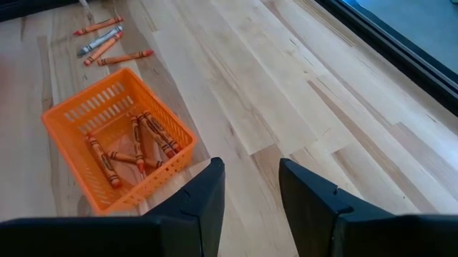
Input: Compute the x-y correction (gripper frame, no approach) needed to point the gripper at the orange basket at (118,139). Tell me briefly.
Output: Move the gripper 162 mm left and 64 mm down.
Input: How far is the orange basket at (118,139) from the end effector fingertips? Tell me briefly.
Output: roughly 252 mm
